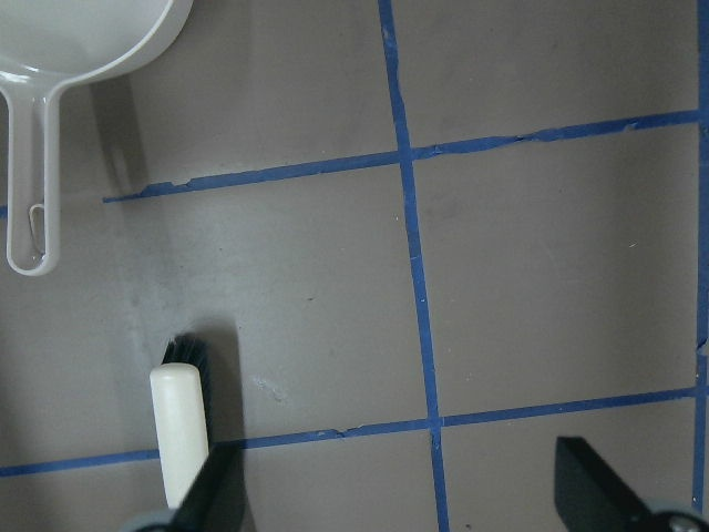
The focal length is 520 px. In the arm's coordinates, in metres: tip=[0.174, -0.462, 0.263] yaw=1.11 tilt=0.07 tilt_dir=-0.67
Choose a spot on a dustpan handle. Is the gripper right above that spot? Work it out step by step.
Dustpan handle: pixel (33, 155)
Spot straight below the gripper: (376, 275)
Error right in the image ≈ -0.233 m
Error up in the image ≈ 0.101 m
Image right, in the arm's axes = (cos(yaw), sin(yaw)) = (cos(1.11), sin(1.11)) = (0.445, 0.896)
Image up, in the arm's axes = (-sin(yaw), cos(yaw)) = (-0.896, 0.445)
Move = error right × image right + error up × image up = -0.233 × (0.445, 0.896) + 0.101 × (-0.896, 0.445) = (-0.194, -0.164) m
Goal = tip + move = (0.174, -0.462) + (-0.194, -0.164) = (-0.020, -0.626) m
Length of the move = √((-0.194)² + (-0.164)²) = 0.254 m
Lined up (within 0.02 m)? 0.254 ≥ 0.02, so no
